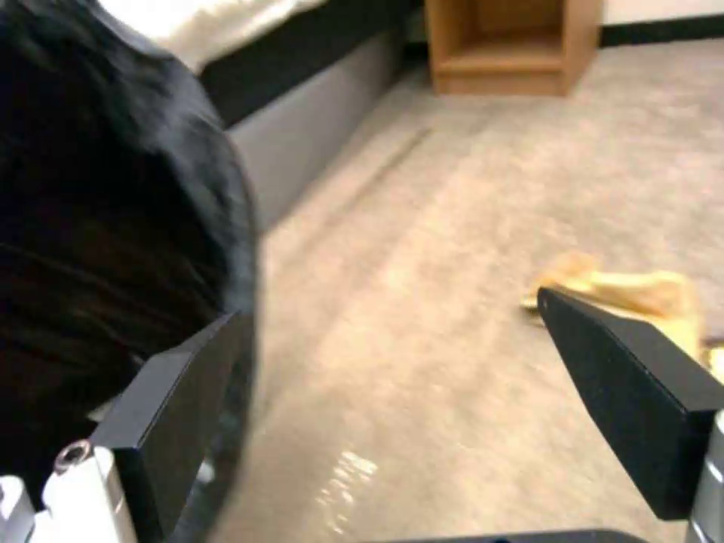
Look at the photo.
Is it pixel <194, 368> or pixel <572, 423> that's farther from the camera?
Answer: pixel <572, 423>
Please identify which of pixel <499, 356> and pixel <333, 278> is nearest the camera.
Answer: pixel <499, 356>
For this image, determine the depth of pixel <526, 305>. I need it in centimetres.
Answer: 51.0
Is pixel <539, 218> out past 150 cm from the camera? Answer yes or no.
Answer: No.
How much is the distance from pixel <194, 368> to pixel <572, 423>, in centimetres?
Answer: 43.4
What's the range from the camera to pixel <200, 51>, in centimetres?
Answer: 67.0
